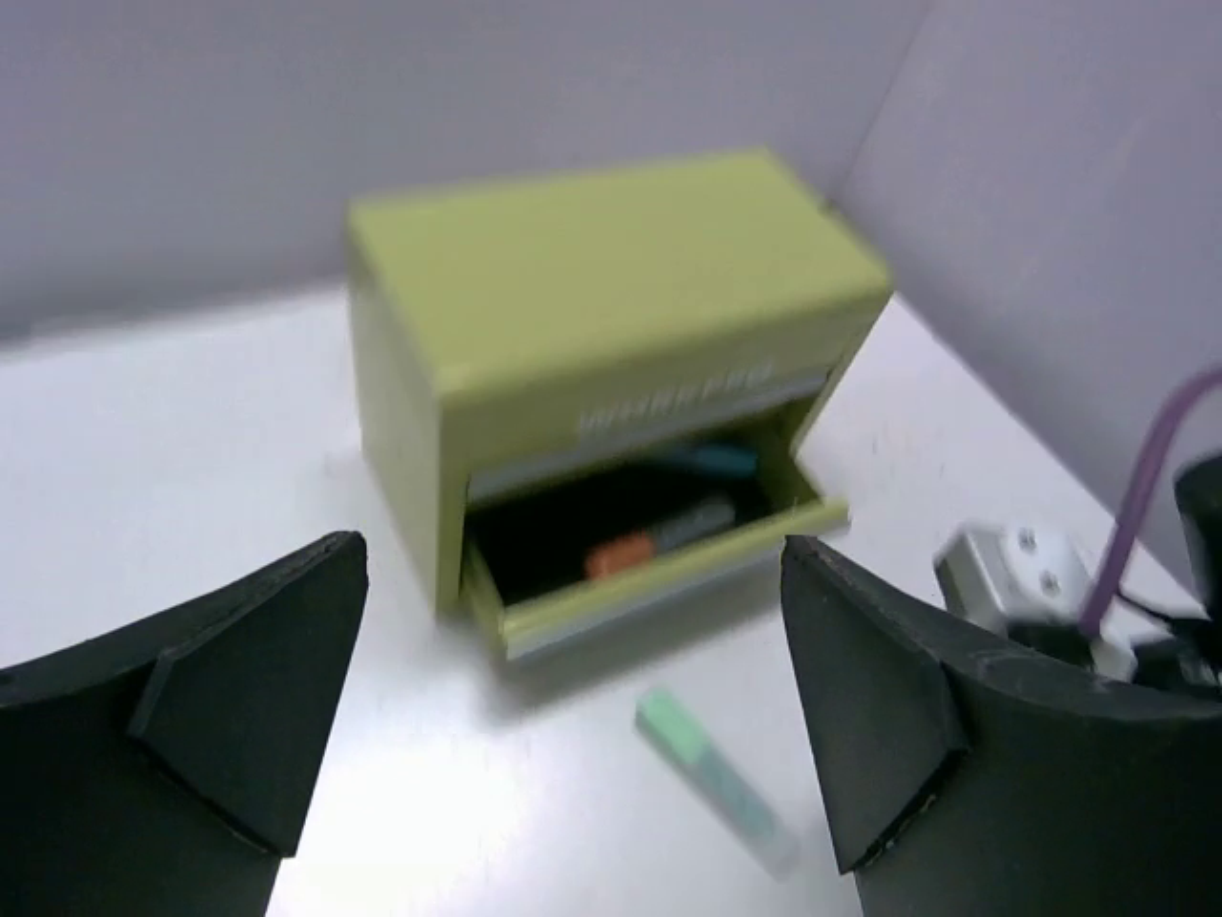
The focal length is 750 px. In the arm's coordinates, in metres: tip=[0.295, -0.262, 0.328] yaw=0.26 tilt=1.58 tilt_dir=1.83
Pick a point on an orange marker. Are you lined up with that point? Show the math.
Orange marker: pixel (711, 516)
Where the gripper would land if lowered straight down: (463, 879)
Error right in the picture ~ 0.141 m
Error up in the picture ~ 0.221 m
Picture right, in the arm's axes = (cos(yaw), sin(yaw)) = (cos(0.26), sin(0.26)) = (0.966, 0.257)
Picture up, in the arm's axes = (-sin(yaw), cos(yaw)) = (-0.257, 0.966)
Move = error right * picture right + error up * picture up = 0.141 * (0.966, 0.257) + 0.221 * (-0.257, 0.966) = (0.079, 0.250) m
Target = tip + move = (0.295, -0.262) + (0.079, 0.250) = (0.374, -0.012) m
Distance to move = sqrt(0.079**2 + 0.250**2) = 0.262 m
Lined up (within 0.02 m)? 0.262 >= 0.02, so no
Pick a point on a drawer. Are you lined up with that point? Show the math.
Drawer: pixel (506, 572)
Where the gripper would land if lowered straight down: (463, 879)
Error right in the picture ~ 0.006 m
Error up in the picture ~ 0.172 m
Picture right, in the arm's axes = (cos(yaw), sin(yaw)) = (cos(0.26), sin(0.26)) = (0.966, 0.257)
Picture up, in the arm's axes = (-sin(yaw), cos(yaw)) = (-0.257, 0.966)
Move = error right * picture right + error up * picture up = 0.006 * (0.966, 0.257) + 0.172 * (-0.257, 0.966) = (-0.038, 0.168) m
Target = tip + move = (0.295, -0.262) + (-0.038, 0.168) = (0.257, -0.094) m
Distance to move = sqrt((-0.038)**2 + 0.168**2) = 0.172 m
Lined up (within 0.02 m)? 0.172 >= 0.02, so no
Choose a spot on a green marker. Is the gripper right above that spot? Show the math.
Green marker: pixel (676, 734)
Where the gripper would land if lowered straight down: (463, 879)
Error right in the picture ~ 0.115 m
Error up in the picture ~ 0.077 m
Picture right, in the arm's axes = (cos(yaw), sin(yaw)) = (cos(0.26), sin(0.26)) = (0.966, 0.257)
Picture up, in the arm's axes = (-sin(yaw), cos(yaw)) = (-0.257, 0.966)
Move = error right * picture right + error up * picture up = 0.115 * (0.966, 0.257) + 0.077 * (-0.257, 0.966) = (0.091, 0.104) m
Target = tip + move = (0.295, -0.262) + (0.091, 0.104) = (0.386, -0.158) m
Distance to move = sqrt(0.091**2 + 0.104**2) = 0.138 m
Lined up (within 0.02 m)? 0.138 >= 0.02, so no
